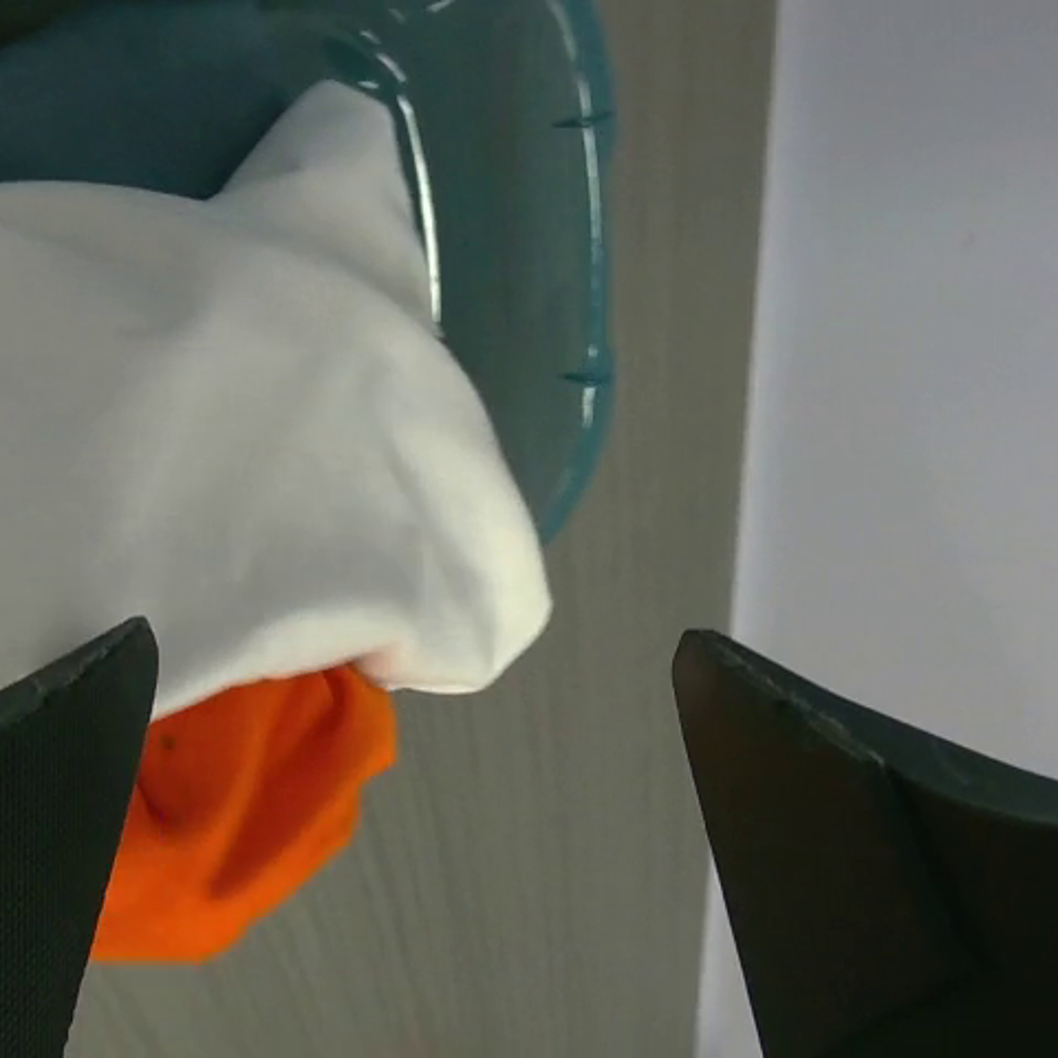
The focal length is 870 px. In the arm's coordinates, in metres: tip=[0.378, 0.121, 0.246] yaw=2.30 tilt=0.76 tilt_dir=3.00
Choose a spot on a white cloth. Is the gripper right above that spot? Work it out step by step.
White cloth: at (76, 406)
Spot straight below the gripper: (232, 501)
Gap right in the picture ≈ -0.027 m
Gap up in the picture ≈ 0.024 m
Picture right, in the arm's axes = (cos(yaw), sin(yaw)) = (cos(2.30), sin(2.30)) = (-0.666, 0.746)
Picture up, in the arm's axes = (-sin(yaw), cos(yaw)) = (-0.746, -0.666)
Move = gap right × picture right + gap up × picture up = -0.027 × (-0.666, 0.746) + 0.024 × (-0.746, -0.666) = (0.000, -0.036) m
Goal = tip + move = (0.378, 0.121) + (0.000, -0.036) = (0.378, 0.085) m
Distance to move = √(0.000² + (-0.036)²) = 0.036 m
Lined up (within 0.02 m)? 0.036 ≥ 0.02, so no
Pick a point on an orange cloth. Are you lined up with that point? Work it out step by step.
Orange cloth: at (252, 776)
Spot straight below the gripper: (232, 501)
Gap right in the picture ≈ -0.011 m (as if seen from straight overhead; perspective puts the point's pixel right of the landing spot)
Gap up in the picture ≈ -0.062 m
Picture right, in the arm's axes = (cos(yaw), sin(yaw)) = (cos(2.30), sin(2.30)) = (-0.666, 0.746)
Picture up, in the arm's axes = (-sin(yaw), cos(yaw)) = (-0.746, -0.666)
Move = gap right × picture right + gap up × picture up = -0.011 × (-0.666, 0.746) + (-0.062) × (-0.746, -0.666) = (0.054, 0.033) m
Goal = tip + move = (0.378, 0.121) + (0.054, 0.033) = (0.432, 0.154) m
Distance to move = √(0.054² + 0.033²) = 0.063 m
Lined up (within 0.02 m)? 0.063 ≥ 0.02, so no
